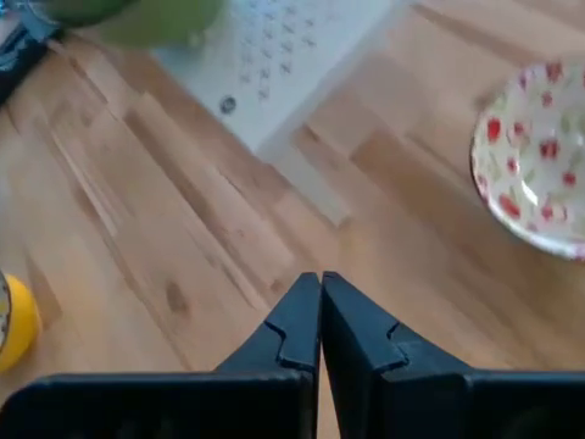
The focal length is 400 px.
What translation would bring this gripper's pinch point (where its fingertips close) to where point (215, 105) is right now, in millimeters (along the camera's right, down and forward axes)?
(-48, -76, 91)

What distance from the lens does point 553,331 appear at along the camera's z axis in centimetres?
24.6

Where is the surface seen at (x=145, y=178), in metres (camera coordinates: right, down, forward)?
(-0.156, -0.043, 0.417)

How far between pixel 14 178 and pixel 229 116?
459mm

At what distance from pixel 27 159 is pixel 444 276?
52.2 centimetres

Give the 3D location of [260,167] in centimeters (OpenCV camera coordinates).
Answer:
(-3.0, -4.8, 36.6)

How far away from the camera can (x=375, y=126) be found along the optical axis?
0.330 meters

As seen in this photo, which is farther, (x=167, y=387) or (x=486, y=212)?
(x=486, y=212)

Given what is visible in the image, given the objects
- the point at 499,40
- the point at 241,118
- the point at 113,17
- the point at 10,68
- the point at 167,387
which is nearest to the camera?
the point at 167,387

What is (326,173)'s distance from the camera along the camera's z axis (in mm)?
335

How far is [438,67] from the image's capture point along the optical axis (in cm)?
32.3

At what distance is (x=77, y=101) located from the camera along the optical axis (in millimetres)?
500

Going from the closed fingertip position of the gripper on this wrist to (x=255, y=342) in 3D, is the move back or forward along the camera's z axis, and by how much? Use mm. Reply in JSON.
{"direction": "back", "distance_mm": 43}

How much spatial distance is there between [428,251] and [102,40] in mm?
239

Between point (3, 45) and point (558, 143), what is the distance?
72.0 centimetres

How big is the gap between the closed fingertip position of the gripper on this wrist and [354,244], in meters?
0.205

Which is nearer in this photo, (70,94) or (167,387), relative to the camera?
(167,387)

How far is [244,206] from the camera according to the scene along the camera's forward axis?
1.180 feet

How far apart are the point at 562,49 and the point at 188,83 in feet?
0.883

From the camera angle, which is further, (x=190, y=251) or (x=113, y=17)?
(x=190, y=251)

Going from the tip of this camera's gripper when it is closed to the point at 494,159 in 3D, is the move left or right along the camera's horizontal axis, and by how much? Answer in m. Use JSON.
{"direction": "right", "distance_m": 0.120}

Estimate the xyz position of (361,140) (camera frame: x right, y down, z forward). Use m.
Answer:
(0.057, -0.066, 0.332)

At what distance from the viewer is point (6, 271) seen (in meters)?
0.463

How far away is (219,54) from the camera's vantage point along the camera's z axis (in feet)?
0.684

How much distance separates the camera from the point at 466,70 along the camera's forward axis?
31.4cm

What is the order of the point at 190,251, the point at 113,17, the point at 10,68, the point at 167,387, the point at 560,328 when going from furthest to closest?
the point at 10,68
the point at 190,251
the point at 560,328
the point at 113,17
the point at 167,387

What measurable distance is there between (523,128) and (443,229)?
0.084 meters
